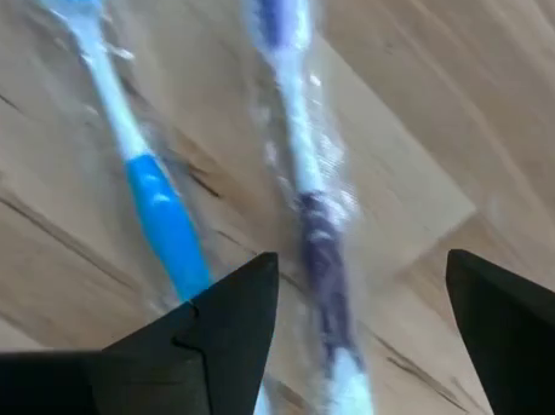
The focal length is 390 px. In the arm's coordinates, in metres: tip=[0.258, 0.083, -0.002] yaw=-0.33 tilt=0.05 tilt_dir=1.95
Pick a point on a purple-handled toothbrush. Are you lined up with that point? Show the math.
Purple-handled toothbrush: pixel (315, 226)
Where the gripper would land: (369, 257)
Error right in the image ≈ -0.015 m
Error up in the image ≈ 0.010 m
Image right, in the arm's axes = (cos(yaw), sin(yaw)) = (cos(-0.33), sin(-0.33)) = (0.946, -0.324)
Image up, in the arm's axes = (-sin(yaw), cos(yaw)) = (0.324, 0.946)
Move = error right · image right + error up · image up = -0.015 · (0.946, -0.324) + 0.010 · (0.324, 0.946) = (-0.011, 0.014) m
Goal = tip + move = (0.258, 0.083) + (-0.011, 0.014) = (0.247, 0.097) m
Distance to move = √((-0.011)² + 0.014²) = 0.018 m
Lined up (within 0.02 m)? 0.018 < 0.02, so yes
